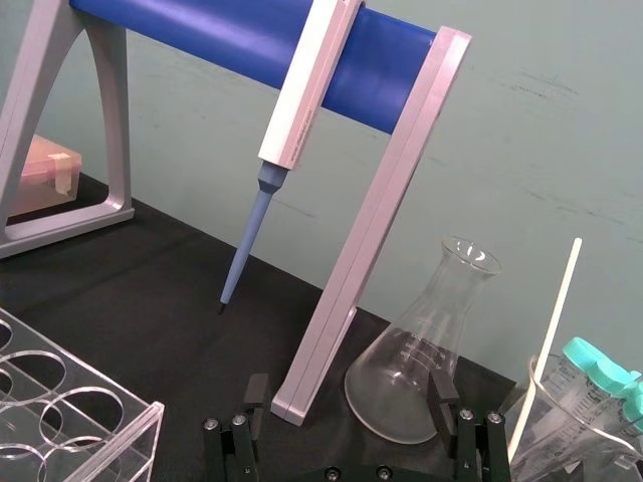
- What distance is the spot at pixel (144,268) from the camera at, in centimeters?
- ~38.5 cm
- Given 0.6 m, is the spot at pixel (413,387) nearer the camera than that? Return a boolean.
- true
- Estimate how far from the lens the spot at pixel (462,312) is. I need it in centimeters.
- ~27.4 cm
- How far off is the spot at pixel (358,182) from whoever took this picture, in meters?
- ~0.667 m
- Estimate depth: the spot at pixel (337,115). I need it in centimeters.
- ~64.1 cm
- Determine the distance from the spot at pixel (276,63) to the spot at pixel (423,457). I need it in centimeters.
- ~30.1 cm
